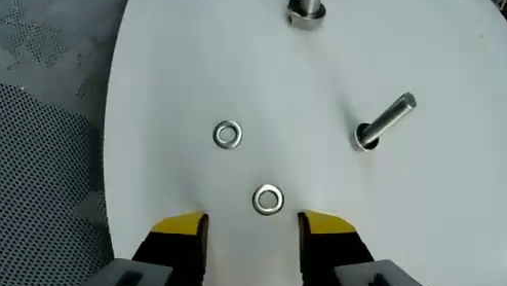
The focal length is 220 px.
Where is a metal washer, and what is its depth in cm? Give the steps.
Position in the image: (266, 187)
Edges: (252, 200), (283, 200)
Span in the image = 283 - 252 = 31 px
Physical span ≈ 1.9 cm
Distance = focal length * physical span / span in the image = 220 * 1.9 / 31 = 13.5 cm
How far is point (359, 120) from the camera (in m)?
0.15
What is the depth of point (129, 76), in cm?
17.1
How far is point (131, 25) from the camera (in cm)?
20.1
